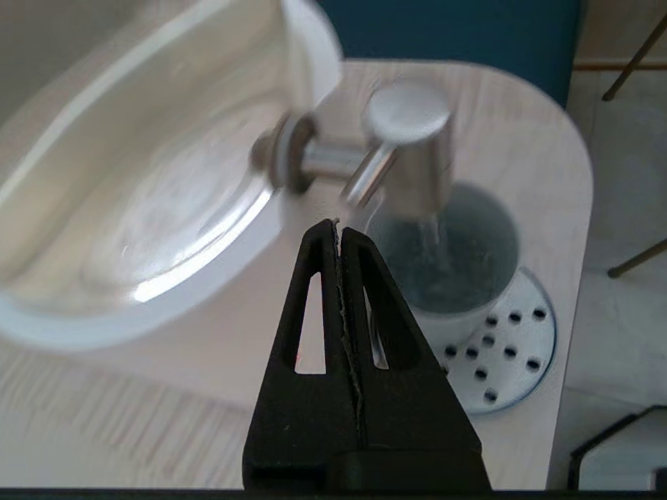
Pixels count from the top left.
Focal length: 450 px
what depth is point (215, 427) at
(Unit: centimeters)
39.7 centimeters
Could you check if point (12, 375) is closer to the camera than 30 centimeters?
No
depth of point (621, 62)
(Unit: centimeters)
128.8 centimeters
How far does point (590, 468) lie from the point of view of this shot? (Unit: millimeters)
752 millimeters
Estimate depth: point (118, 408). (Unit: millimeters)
436 millimeters
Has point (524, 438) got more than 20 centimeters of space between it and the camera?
Yes
